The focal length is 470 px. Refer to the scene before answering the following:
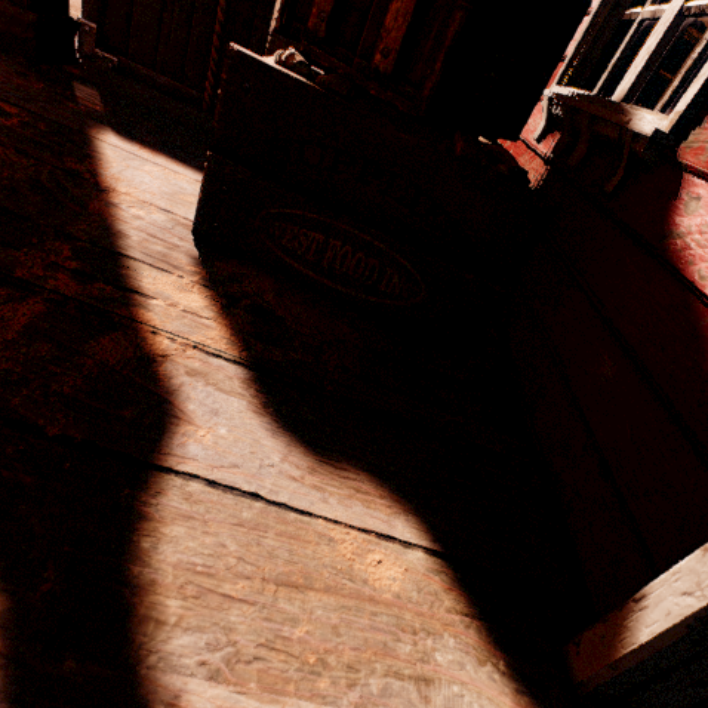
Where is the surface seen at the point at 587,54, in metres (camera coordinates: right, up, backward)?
(1.17, 1.48, -2.42)

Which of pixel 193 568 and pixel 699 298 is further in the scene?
pixel 699 298

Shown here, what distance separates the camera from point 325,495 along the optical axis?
1008mm

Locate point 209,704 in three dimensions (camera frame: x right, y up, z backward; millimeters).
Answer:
(-202, -493, -641)

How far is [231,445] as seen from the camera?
1029 millimetres

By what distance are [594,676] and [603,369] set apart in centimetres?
79

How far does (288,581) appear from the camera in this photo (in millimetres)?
824

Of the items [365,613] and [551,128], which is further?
[551,128]

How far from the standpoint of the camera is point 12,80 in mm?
2212

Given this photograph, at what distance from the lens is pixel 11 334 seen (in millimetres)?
1061

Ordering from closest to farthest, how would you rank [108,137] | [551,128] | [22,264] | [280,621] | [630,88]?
[280,621] < [22,264] < [630,88] < [108,137] < [551,128]

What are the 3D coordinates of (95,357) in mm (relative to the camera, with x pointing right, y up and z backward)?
(-573, -15, -1092)

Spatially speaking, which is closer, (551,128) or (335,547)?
(335,547)

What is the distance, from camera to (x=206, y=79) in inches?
120

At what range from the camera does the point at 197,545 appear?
821 mm

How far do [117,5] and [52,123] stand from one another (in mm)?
1397

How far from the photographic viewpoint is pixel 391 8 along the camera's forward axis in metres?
1.47

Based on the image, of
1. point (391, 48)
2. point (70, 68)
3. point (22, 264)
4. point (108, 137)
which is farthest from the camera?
point (70, 68)

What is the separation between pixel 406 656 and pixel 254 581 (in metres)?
0.30

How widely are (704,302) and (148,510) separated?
126cm

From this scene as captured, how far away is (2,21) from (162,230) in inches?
67.4

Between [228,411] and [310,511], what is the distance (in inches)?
12.3

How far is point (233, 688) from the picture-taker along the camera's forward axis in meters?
0.67
